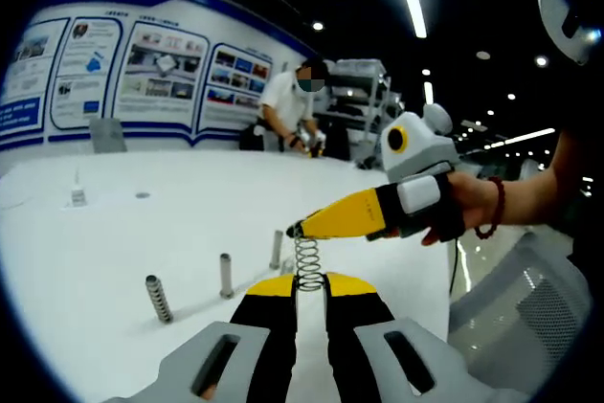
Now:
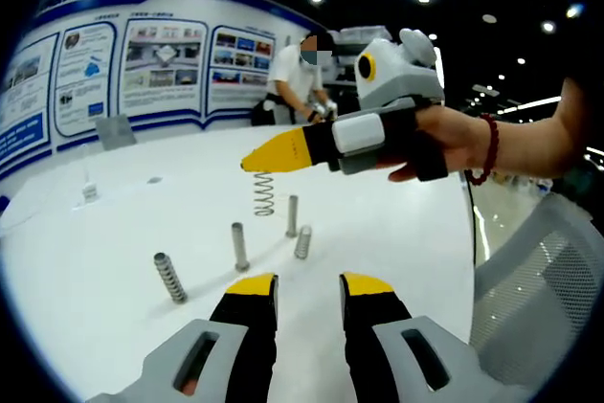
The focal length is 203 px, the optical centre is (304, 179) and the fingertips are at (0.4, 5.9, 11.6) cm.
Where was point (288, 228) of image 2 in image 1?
[272, 260]
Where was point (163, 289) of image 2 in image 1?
[151, 309]
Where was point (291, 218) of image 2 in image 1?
[275, 251]
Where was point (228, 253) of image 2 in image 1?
[214, 280]
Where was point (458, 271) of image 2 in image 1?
[435, 296]
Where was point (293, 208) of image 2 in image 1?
[278, 242]
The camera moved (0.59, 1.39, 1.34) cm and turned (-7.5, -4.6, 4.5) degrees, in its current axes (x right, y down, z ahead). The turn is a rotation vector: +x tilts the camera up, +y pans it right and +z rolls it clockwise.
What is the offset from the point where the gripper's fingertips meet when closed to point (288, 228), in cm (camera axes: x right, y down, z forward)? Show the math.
Same point in image 1: (272, 260)
Lens distortion: small
Corrected for the turn = (272, 260) rotated by (7.5, 4.6, -4.5) degrees = (295, 232)
Disparity in x = 295 - 288 = 7 px, too small to triangulate
Depth by eye ~ 26.8 cm
Right of the camera ~ -2.1 cm
Down from the camera ~ 6.7 cm
Offset = (right, down, depth) - fingertips = (-2.1, 6.7, 26.8) - (0.4, 5.9, 11.6) = (-2.5, 0.8, 15.2) cm
Between the fingers? no
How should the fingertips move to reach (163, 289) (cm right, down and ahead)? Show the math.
Same point in image 1: (151, 309)
Lens distortion: too large to triangulate
Depth by eye ~ 14.9 cm
Right of the camera ~ -14.6 cm
Down from the camera ~ 11.5 cm
Offset = (right, down, depth) - fingertips = (-14.6, 11.5, 14.9) - (0.4, 5.9, 11.6) = (-15.0, 5.6, 3.3) cm
Between the fingers? no
